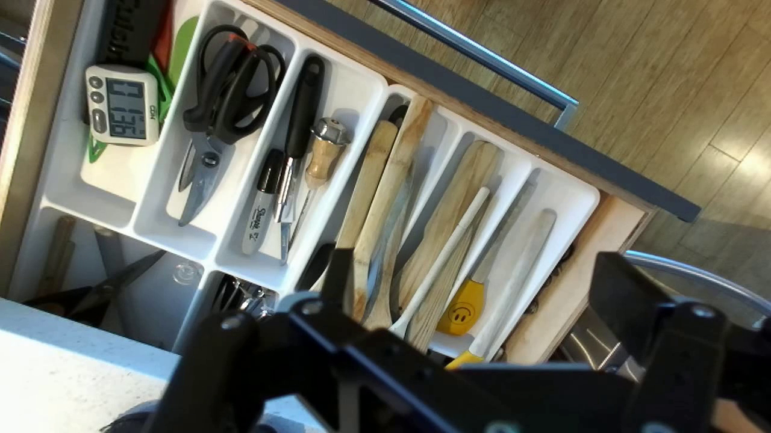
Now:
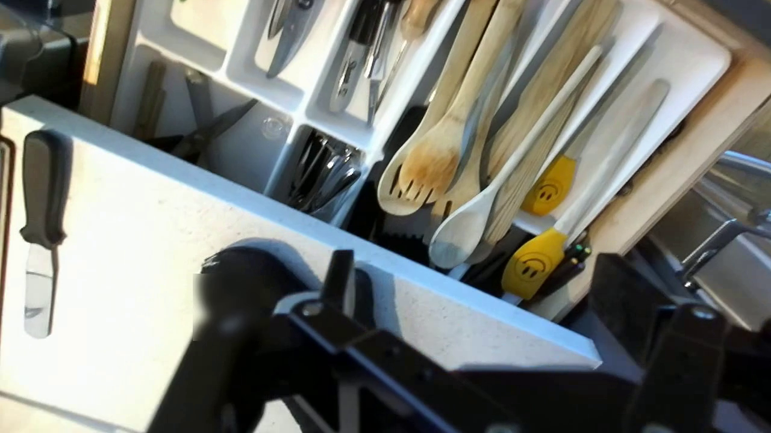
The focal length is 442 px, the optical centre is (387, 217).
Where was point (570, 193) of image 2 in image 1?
[482, 314]
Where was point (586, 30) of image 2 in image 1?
[473, 174]
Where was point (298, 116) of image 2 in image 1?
[208, 264]
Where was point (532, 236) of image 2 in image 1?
[450, 359]
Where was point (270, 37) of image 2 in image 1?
[180, 189]
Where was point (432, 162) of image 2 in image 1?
hidden
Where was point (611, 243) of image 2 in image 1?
[527, 358]
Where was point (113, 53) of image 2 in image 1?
[15, 217]
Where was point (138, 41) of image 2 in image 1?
[43, 204]
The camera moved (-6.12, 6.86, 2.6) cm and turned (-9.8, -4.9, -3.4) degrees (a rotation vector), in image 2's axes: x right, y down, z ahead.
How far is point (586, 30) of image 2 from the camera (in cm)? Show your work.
Match in image 1: (473, 174)
Lens distortion: small
With the camera's turn undone = (473, 174) rotated by (9.8, 4.9, 3.4) degrees = (521, 101)
Parallax in y = 101 − 30 = 71 px
Pixels from centre = 101 − 217 = -116 px
Depth = (focal length × move down − pixels from centre × move ahead) / parallax = (442 × 6.86 − (-116) × 2.6) / 71 = (3032.12 − (-301.6)) / 71 = 3333.72 / 71 = 47.0 cm
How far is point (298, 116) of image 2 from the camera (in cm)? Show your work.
Match in image 1: (208, 264)
Lens distortion: small
With the camera's turn undone = (208, 264) rotated by (9.8, 4.9, 3.4) degrees = (251, 179)
Parallax in y = 179 − 116 = 63 px
Pixels from centre = 179 − 217 = -38 px
Depth = (focal length × move down − pixels from centre × move ahead) / parallax = (442 × 6.86 − (-38) × 2.6) / 63 = (3032.12 − (-98.8)) / 63 = 3130.92 / 63 = 49.7 cm
